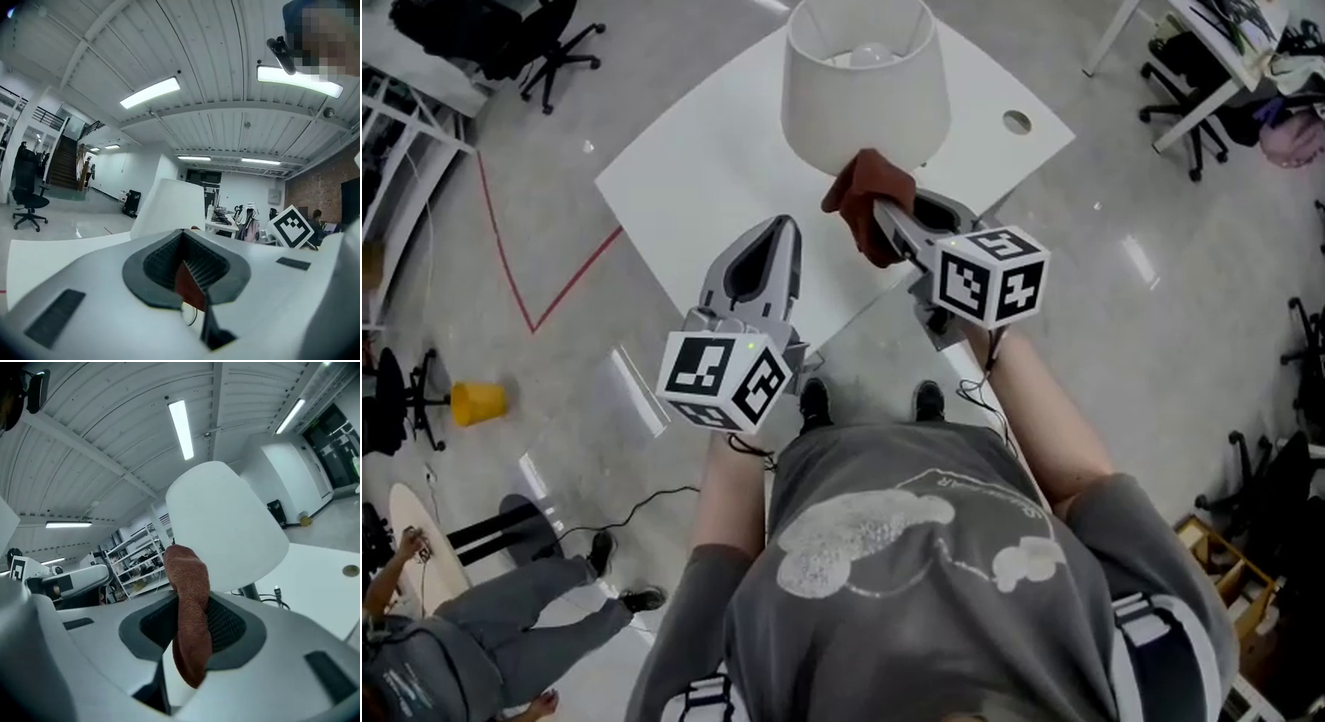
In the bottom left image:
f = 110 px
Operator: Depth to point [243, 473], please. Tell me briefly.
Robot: 9.8 ft or so.
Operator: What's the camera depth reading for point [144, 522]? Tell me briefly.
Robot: About 20.3 ft from the camera.
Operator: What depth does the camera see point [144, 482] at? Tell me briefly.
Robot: About 8.5 ft.
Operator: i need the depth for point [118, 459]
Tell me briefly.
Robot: Around 5.1 ft.
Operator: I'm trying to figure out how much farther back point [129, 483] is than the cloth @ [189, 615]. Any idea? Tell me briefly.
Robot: By about 7.4 ft.
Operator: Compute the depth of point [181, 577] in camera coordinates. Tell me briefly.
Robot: I'd estimate 0.3 ft.
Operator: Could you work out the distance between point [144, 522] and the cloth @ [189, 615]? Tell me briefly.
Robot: That's roughly 21.6 ft.
